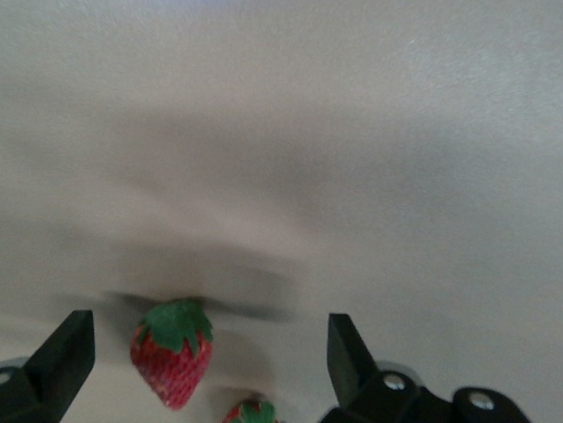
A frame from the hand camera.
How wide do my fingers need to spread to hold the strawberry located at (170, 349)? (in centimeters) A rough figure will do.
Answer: ~3 cm
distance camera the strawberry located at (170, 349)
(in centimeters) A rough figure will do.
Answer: ~14 cm
